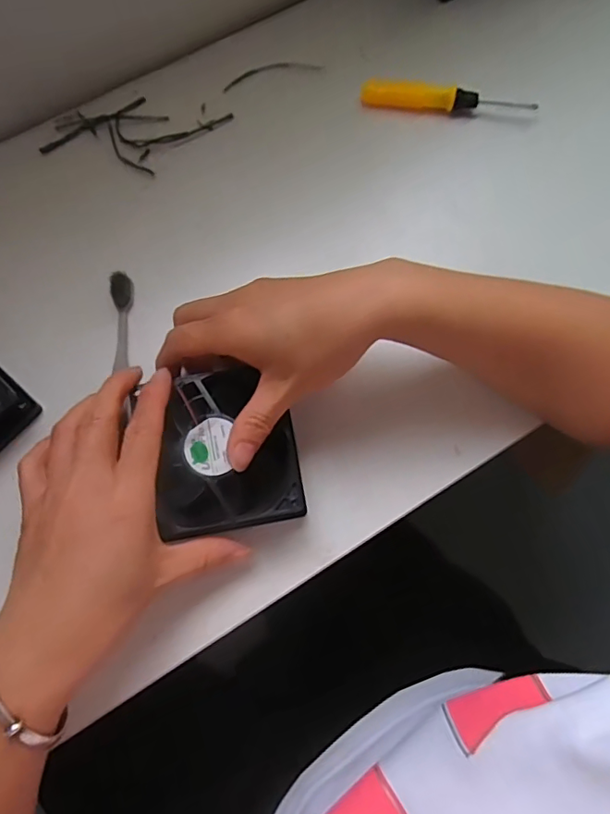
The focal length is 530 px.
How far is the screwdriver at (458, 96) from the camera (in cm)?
40.5
